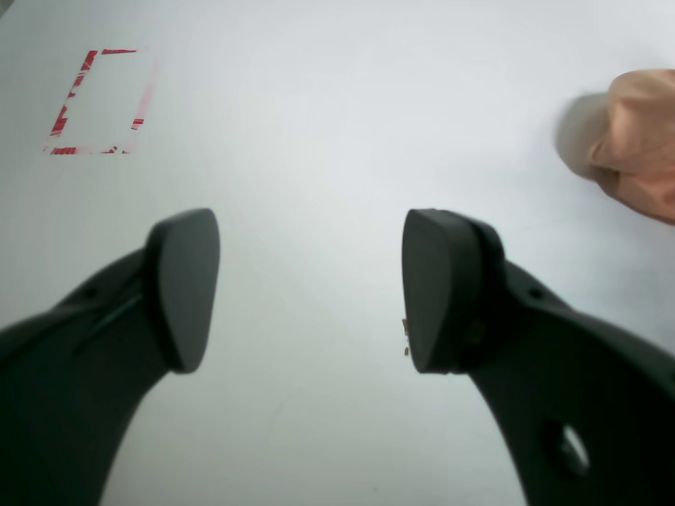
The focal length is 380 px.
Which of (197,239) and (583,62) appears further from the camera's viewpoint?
(583,62)

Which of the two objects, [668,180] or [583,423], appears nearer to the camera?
[583,423]

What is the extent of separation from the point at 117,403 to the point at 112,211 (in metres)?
0.27

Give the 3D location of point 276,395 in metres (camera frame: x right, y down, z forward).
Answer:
(-0.036, 0.085, 0.225)

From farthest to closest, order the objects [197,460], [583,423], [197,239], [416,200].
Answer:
[416,200]
[197,460]
[197,239]
[583,423]

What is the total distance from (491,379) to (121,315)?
0.08 m

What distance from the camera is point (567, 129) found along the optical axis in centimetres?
32.8

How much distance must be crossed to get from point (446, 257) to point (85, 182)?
13.43 inches

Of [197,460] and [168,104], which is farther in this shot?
[168,104]

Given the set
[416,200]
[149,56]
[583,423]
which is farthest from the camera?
[149,56]

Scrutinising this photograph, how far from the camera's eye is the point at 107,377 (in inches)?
2.76

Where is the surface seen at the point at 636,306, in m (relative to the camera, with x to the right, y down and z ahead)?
(0.189, 0.034, 0.248)

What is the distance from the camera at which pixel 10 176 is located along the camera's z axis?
324 mm

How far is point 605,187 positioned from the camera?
0.971ft

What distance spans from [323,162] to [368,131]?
2.05 inches

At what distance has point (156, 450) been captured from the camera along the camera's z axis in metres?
0.21

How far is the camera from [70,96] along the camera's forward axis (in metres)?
0.38

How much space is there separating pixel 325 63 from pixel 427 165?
0.538 ft

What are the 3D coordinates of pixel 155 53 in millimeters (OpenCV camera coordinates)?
(-199, -219, 410)

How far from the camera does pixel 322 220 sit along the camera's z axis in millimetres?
289

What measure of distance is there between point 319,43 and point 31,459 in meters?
0.43

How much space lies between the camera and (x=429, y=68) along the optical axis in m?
0.38

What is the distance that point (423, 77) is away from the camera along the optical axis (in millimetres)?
368
